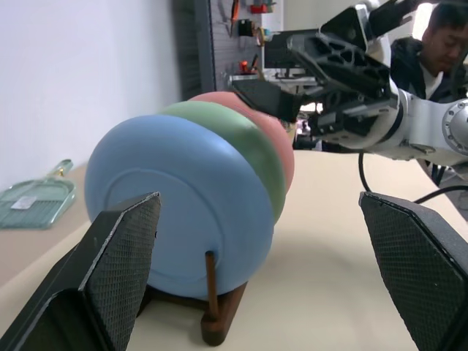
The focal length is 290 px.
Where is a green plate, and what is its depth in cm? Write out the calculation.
Position in the image: (218, 118)
Edge pixels: (188, 101), (285, 191)
Size in pixels = √((285 − 188)² + (191 − 101)²) = 132 px
Real size ≈ 14.0 cm
Depth = focal length × real size / size in pixels = 290 × 14.0 / 132 = 30.8 cm
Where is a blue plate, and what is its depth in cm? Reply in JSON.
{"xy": [216, 210], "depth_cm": 22.2}
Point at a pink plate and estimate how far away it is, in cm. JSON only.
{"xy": [265, 122], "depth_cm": 33.9}
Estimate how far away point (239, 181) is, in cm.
21.9
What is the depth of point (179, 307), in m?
0.304
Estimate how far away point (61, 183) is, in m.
0.550
